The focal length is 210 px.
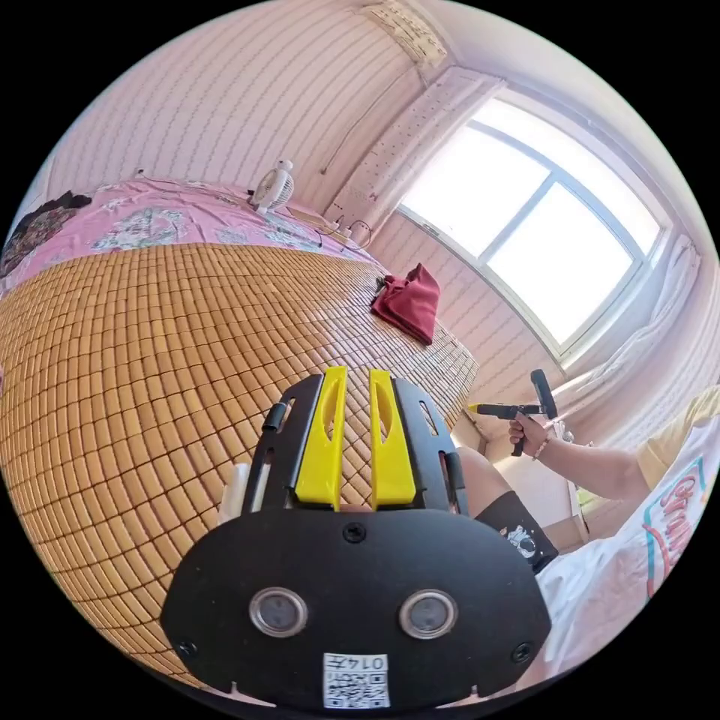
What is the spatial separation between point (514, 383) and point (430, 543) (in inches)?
69.36

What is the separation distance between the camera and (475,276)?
1367mm

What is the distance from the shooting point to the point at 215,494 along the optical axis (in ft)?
0.604

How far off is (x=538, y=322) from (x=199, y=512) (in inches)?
78.54

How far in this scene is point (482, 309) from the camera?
4.543ft

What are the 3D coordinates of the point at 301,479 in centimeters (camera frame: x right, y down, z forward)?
(-2.1, 3.8, 6.3)

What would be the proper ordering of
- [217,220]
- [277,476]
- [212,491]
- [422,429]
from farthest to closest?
[217,220]
[212,491]
[422,429]
[277,476]

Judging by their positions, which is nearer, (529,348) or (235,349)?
(235,349)

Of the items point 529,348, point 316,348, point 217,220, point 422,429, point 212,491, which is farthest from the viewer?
point 529,348

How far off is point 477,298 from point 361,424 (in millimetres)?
1450

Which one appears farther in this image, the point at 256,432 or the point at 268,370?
the point at 268,370

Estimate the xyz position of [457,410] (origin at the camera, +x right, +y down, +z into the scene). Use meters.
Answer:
(0.287, 0.136, 0.609)

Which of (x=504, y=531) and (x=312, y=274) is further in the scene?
(x=312, y=274)

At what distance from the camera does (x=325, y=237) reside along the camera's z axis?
103.7 cm

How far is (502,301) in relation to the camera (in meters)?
1.302

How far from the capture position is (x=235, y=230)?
23.59 inches

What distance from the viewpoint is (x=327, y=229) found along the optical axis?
1098 millimetres

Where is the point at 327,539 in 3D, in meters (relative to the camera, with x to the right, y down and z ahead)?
(-0.009, 0.044, 0.043)

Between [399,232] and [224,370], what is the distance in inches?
69.76

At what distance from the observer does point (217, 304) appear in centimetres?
36.7

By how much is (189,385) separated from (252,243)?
1.959ft

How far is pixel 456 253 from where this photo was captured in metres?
1.397

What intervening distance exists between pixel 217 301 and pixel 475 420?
2018 millimetres
